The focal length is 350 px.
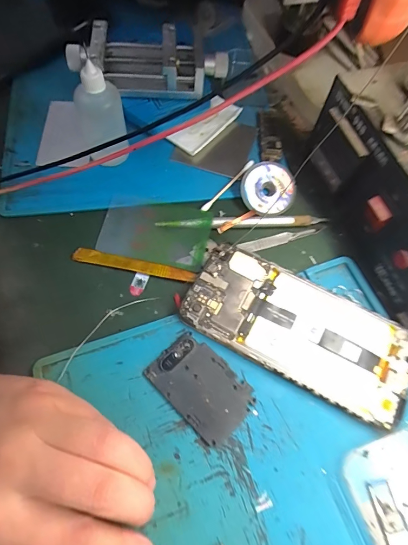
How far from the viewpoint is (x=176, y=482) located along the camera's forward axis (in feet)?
0.692

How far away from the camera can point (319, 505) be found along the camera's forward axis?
208 millimetres

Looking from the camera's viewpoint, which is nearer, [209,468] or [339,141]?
[209,468]

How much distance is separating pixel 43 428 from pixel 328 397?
171mm

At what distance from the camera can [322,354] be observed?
23.7cm

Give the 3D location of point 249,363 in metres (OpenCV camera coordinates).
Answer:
(0.031, 0.063, 0.242)

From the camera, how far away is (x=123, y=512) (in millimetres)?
169

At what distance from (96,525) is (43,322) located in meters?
0.130

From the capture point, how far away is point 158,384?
0.232 meters

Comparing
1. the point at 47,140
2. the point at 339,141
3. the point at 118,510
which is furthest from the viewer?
the point at 47,140

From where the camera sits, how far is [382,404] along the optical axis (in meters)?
0.228

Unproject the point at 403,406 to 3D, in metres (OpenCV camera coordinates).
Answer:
(0.129, 0.087, 0.227)

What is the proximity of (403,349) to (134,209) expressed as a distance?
229 millimetres

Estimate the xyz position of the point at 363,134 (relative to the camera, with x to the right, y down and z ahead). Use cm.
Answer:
(11.0, -9.5, 24.1)

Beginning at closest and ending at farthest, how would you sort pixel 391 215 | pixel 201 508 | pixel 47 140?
pixel 201 508, pixel 391 215, pixel 47 140

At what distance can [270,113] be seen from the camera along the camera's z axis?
1.140 ft

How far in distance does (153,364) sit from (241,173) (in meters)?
0.178

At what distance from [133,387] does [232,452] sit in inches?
2.98

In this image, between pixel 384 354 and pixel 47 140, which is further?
pixel 47 140

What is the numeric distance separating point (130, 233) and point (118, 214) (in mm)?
20

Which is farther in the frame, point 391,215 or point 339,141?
point 339,141

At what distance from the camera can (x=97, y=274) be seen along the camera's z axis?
0.268 meters

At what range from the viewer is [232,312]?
250 millimetres
